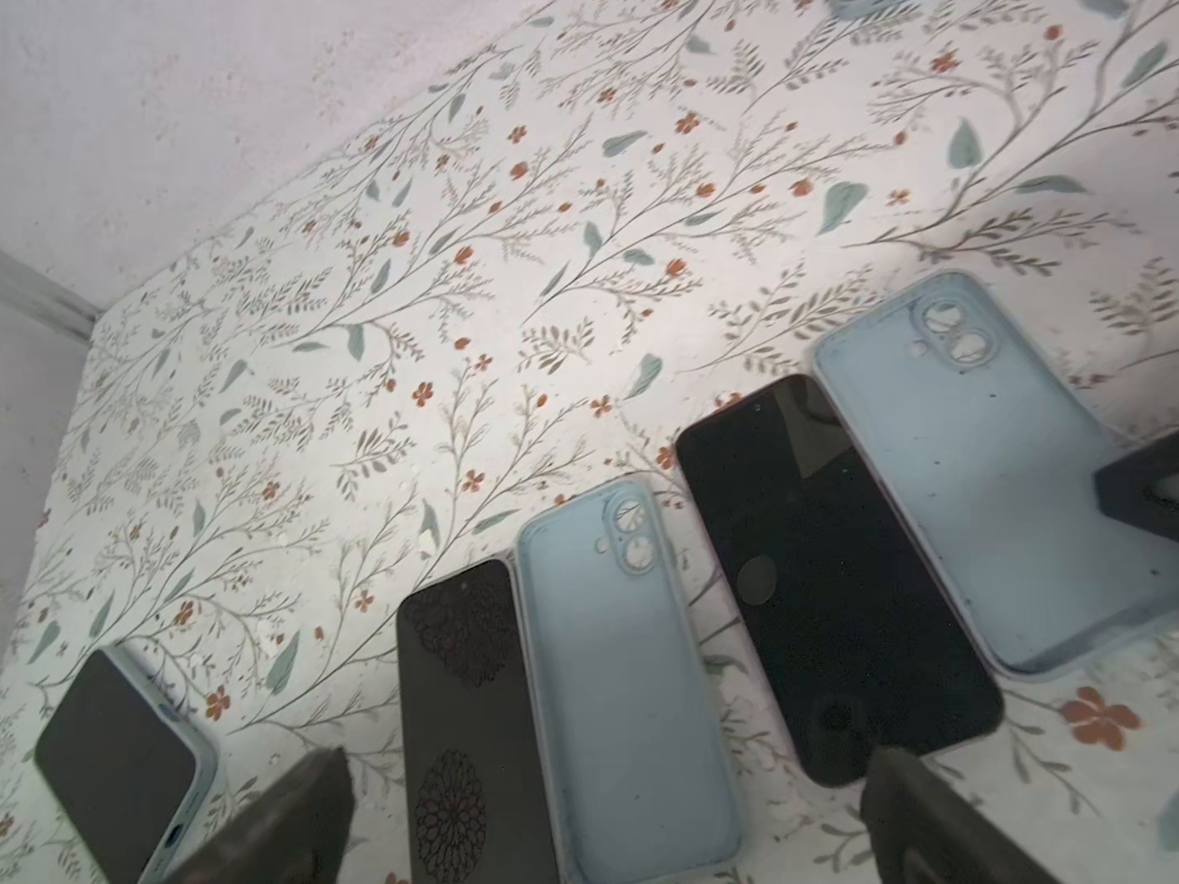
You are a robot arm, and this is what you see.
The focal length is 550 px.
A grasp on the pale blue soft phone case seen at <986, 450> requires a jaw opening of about three inches.
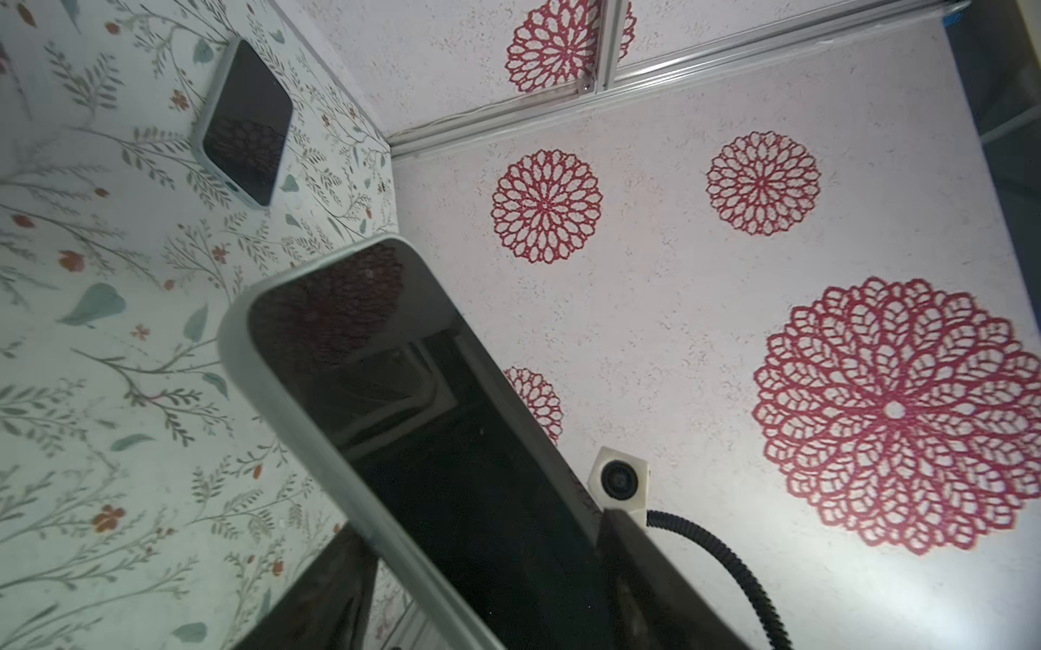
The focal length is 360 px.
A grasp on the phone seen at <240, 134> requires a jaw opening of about three inches.
